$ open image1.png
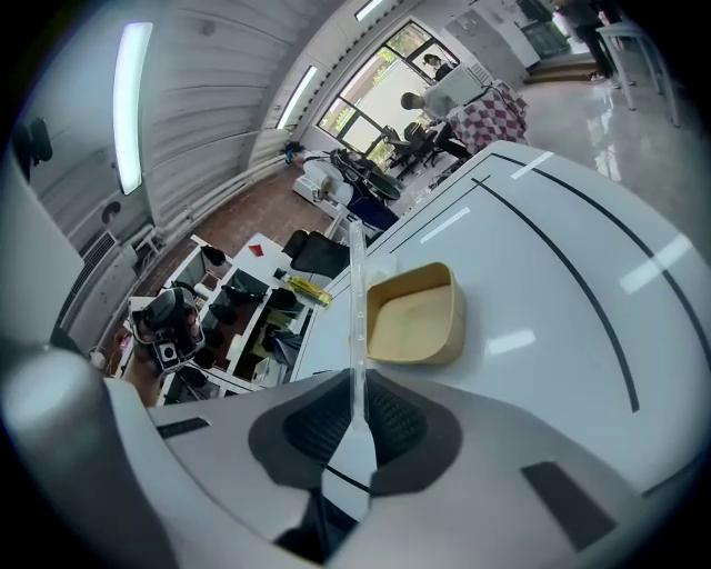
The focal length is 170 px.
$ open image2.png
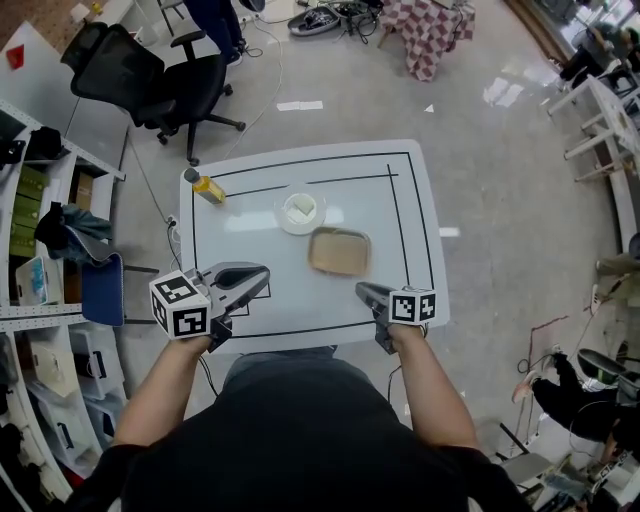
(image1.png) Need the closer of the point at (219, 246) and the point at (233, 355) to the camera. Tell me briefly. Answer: The point at (233, 355), it seems.
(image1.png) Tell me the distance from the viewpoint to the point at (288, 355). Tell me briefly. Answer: The depth is 1.16 meters.
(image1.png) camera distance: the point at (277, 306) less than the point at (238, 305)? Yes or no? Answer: no
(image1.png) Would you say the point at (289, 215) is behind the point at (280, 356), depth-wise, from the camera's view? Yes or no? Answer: yes
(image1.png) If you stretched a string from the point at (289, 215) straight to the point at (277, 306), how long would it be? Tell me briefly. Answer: I'd say 2.20 meters.
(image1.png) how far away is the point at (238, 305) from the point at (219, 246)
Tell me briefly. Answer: approx 1.39 meters
